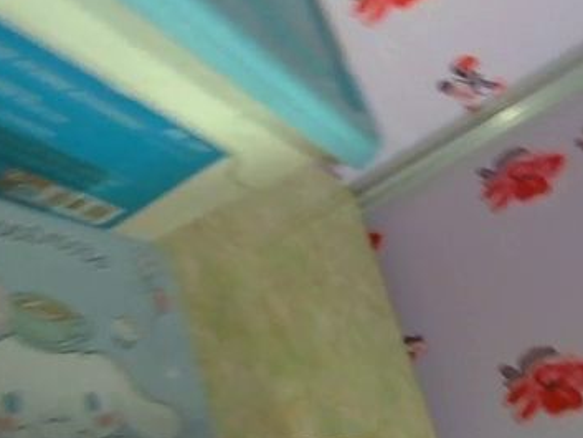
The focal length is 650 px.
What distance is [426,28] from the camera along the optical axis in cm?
76.8

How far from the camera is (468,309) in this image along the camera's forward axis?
2.758 feet

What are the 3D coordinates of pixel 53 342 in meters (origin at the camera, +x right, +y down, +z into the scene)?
(-0.090, 0.047, 0.249)

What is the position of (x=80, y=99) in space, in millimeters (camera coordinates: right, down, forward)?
(-94, -53, 296)

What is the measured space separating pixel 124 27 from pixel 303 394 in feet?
1.189

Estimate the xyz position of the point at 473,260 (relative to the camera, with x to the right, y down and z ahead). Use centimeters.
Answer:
(24.5, 5.5, 86.1)

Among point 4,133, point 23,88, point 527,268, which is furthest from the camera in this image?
point 527,268

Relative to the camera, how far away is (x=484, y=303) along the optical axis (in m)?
0.831

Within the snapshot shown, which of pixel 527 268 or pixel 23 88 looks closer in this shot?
pixel 23 88

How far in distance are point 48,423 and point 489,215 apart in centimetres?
73.7

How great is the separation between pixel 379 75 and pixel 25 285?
631mm

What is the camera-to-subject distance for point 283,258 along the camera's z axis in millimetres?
637

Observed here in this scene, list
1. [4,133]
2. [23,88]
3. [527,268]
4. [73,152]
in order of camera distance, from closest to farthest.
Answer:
[23,88] < [4,133] < [73,152] < [527,268]

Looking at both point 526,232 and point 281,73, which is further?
point 526,232

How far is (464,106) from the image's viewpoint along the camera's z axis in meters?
0.892

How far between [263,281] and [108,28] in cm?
35.1

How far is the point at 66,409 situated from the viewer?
0.238m

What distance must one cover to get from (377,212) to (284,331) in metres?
0.444

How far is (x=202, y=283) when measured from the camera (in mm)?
497

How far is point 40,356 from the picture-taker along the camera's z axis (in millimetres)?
241

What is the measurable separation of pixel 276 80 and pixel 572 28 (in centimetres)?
66.6

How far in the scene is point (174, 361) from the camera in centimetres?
30.1

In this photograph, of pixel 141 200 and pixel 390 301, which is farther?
pixel 390 301
